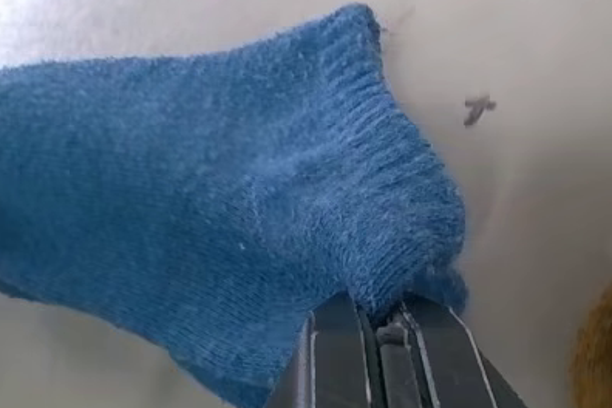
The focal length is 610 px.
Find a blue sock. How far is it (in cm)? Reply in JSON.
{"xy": [187, 201], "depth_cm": 13.6}
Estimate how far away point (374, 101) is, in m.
0.12
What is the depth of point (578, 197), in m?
0.13
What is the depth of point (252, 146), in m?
0.13
